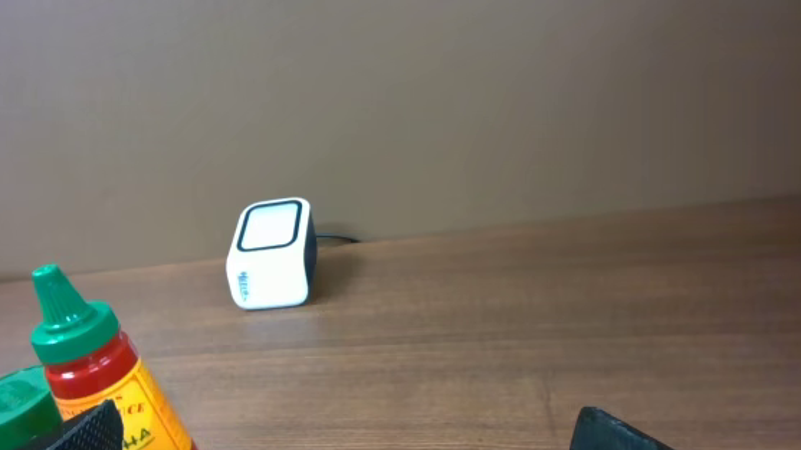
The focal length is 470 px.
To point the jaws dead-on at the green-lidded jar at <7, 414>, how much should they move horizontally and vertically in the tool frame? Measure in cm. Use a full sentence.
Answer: In the end effector's frame, pointing the fingers straight at the green-lidded jar at <7, 414> calls for a shift of 21.6 centimeters to the left and 14.2 centimeters down.
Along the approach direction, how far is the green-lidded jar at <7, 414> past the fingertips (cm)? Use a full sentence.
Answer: The fingertips would draw level with the green-lidded jar at <7, 414> after a forward move of 15.2 centimeters.
